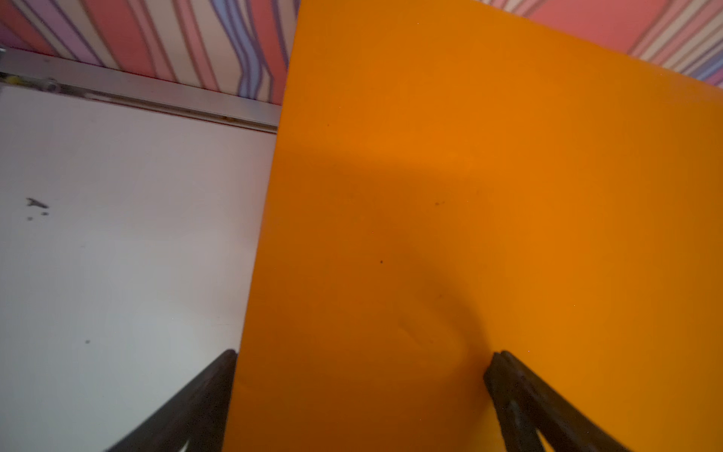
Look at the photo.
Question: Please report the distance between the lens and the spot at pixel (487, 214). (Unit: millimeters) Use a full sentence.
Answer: The spot at pixel (487, 214) lies at roughly 106 mm from the camera.

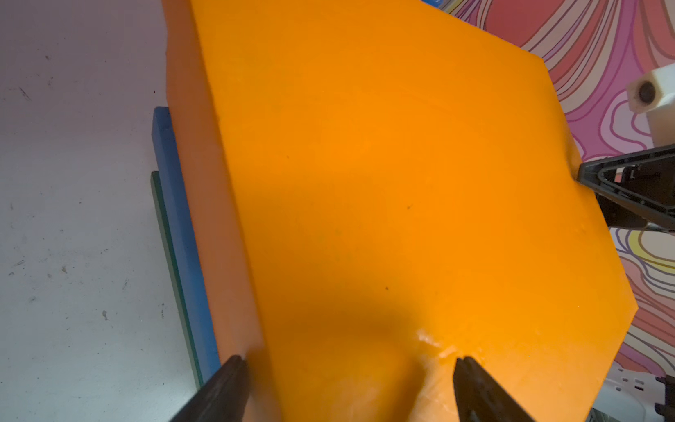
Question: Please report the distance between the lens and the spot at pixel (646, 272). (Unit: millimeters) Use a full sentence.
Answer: The spot at pixel (646, 272) lies at roughly 554 mm from the camera.

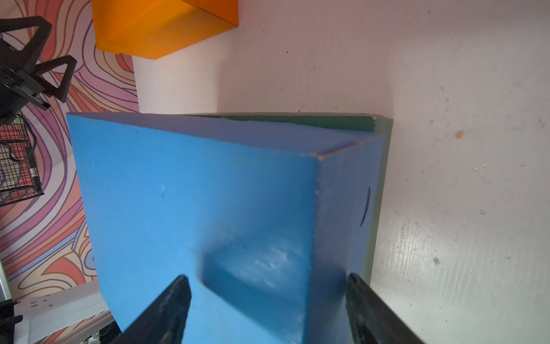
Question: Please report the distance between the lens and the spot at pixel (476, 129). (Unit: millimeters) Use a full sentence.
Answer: The spot at pixel (476, 129) lies at roughly 205 mm from the camera.

